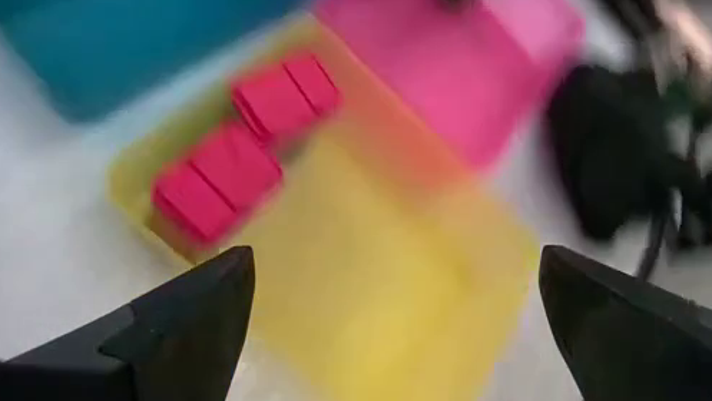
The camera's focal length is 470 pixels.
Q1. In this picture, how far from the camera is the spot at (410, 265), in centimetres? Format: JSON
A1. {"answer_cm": 38.1}

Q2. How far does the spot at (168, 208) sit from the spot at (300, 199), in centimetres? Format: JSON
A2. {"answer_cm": 13.0}

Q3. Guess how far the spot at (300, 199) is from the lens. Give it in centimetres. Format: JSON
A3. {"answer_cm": 35.8}

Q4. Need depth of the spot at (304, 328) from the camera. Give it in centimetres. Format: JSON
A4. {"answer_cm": 33.3}

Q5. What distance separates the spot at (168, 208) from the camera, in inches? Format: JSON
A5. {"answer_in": 9.5}

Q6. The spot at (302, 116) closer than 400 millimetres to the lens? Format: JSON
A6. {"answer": true}

